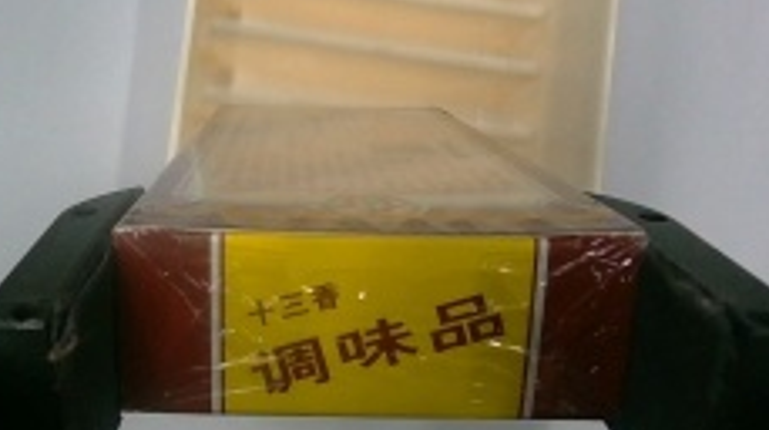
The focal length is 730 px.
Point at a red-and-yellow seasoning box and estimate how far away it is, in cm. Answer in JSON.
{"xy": [367, 273], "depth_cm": 7.1}
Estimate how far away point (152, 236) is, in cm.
7.2
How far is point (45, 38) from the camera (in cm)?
31.6
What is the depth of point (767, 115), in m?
0.342
